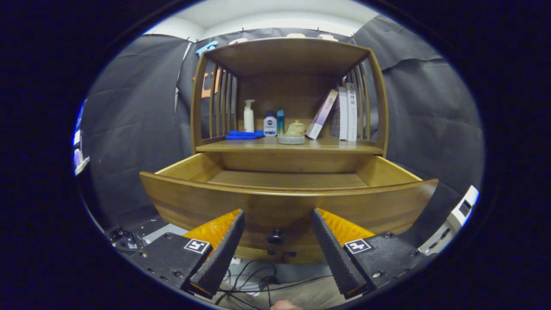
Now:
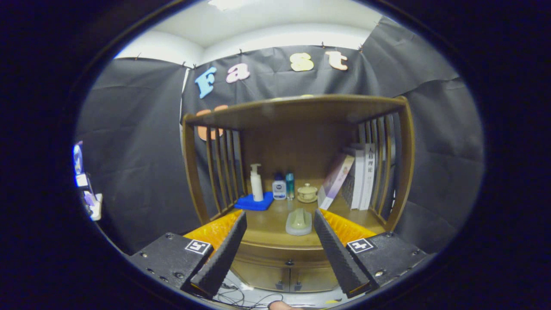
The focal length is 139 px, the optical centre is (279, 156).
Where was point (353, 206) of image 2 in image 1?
[341, 137]
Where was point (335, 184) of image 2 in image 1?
[322, 112]
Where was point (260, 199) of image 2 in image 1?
[251, 131]
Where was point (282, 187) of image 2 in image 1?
[273, 123]
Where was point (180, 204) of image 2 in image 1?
[167, 163]
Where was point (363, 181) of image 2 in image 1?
[347, 113]
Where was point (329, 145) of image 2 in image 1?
[316, 91]
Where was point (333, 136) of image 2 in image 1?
[319, 85]
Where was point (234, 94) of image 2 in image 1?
hidden
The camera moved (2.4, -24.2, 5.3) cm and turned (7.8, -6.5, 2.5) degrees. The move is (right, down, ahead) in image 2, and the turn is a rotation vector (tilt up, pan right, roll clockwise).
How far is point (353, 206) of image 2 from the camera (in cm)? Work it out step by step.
Same point in image 1: (341, 137)
Lens distortion: too large to triangulate
Estimated depth ≈ 41.6 cm
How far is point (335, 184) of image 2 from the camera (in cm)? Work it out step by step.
Same point in image 1: (322, 112)
Lens distortion: too large to triangulate
Estimated depth ≈ 43.1 cm
